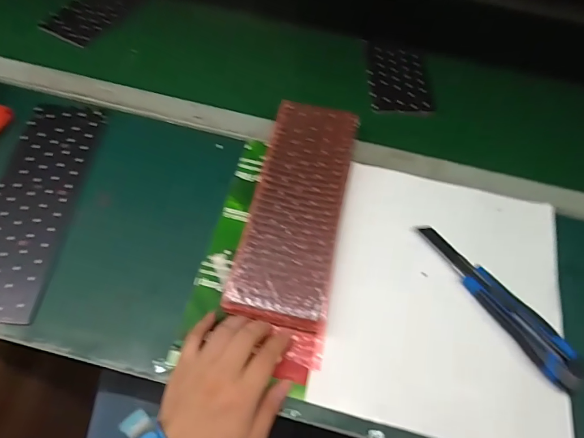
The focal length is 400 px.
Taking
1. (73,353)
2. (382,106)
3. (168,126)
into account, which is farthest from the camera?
(382,106)

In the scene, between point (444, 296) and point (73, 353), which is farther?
point (444, 296)

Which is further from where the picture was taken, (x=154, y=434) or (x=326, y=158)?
(x=326, y=158)

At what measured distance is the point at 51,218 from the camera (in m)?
0.45

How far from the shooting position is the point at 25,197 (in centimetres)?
45.8

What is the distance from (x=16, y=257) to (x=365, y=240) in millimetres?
389

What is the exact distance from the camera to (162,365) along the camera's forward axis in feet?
1.28

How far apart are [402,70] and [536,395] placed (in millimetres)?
467

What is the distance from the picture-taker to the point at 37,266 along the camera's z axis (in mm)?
423

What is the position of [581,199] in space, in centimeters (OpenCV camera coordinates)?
(35.2, -2.4, 49.0)

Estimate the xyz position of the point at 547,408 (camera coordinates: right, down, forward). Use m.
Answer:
(0.251, 0.187, 0.395)

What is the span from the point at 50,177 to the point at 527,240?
1.873 ft

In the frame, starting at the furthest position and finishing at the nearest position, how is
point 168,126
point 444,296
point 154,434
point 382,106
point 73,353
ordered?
point 382,106, point 168,126, point 444,296, point 73,353, point 154,434

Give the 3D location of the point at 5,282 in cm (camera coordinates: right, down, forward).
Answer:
(-29.3, 6.5, 41.1)

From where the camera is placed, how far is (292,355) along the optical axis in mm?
395

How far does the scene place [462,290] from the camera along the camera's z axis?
1.445 ft

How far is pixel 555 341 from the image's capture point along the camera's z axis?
1.328 feet

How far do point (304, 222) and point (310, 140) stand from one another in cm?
12.1

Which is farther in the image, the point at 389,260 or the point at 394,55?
the point at 394,55

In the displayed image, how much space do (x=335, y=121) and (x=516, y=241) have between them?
0.27m

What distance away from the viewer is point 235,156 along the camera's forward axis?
521 millimetres

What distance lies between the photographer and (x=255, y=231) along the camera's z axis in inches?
17.13

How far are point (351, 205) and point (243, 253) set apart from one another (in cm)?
16.5
